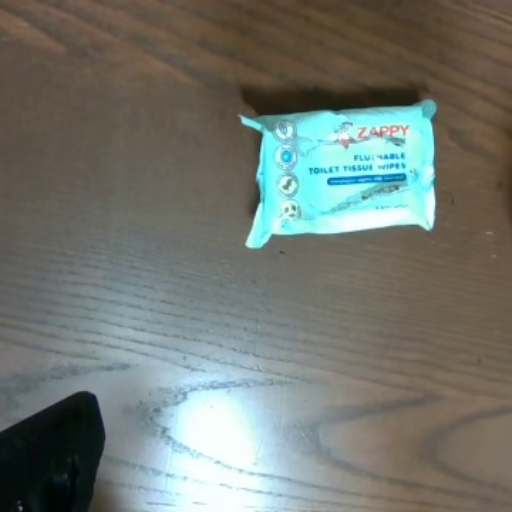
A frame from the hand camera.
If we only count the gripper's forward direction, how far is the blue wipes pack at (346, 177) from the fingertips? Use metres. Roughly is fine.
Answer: 0.20 metres.
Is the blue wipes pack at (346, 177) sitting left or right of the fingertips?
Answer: Right.
